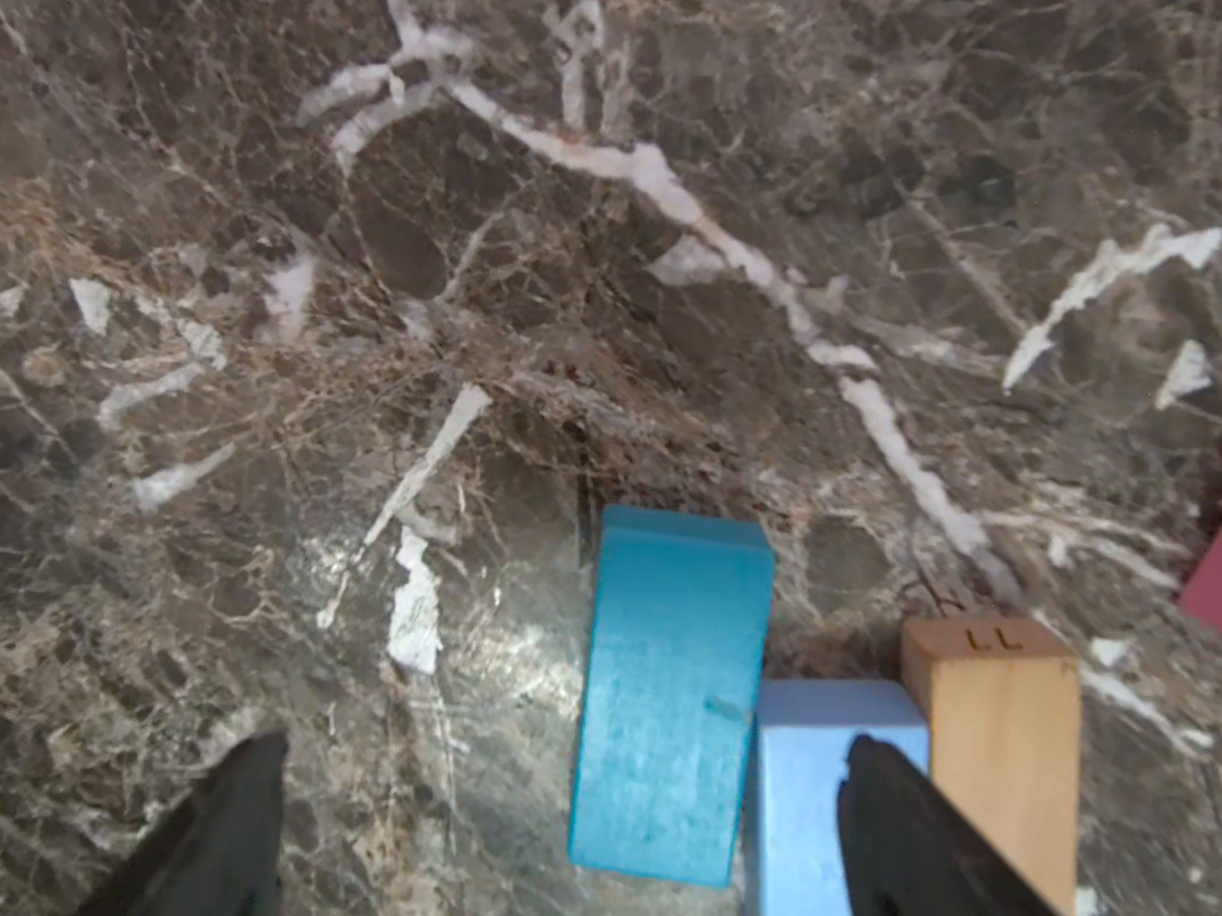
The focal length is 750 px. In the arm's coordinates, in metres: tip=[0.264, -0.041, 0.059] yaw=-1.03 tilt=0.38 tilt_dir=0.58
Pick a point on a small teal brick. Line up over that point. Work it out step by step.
Small teal brick: pixel (686, 570)
Going straight down, the gripper lands at: (566, 609)
Error right in the picture ~ 0.021 m
Error up in the picture ~ 0.013 m
Picture right, in the arm's axes = (cos(yaw), sin(yaw)) = (cos(-1.03), sin(-1.03)) = (0.515, -0.857)
Picture up, in the arm's axes = (-sin(yaw), cos(yaw)) = (0.857, 0.515)
Move = error right * picture right + error up * picture up = 0.021 * (0.515, -0.857) + 0.013 * (0.857, 0.515) = (0.022, -0.011) m
Target = tip + move = (0.264, -0.041) + (0.022, -0.011) = (0.286, -0.052) m
Length of the move = sqrt(0.022**2 + (-0.011)**2) = 0.025 m
Already lined up (within 0.02 m)? 0.025 >= 0.02, so no
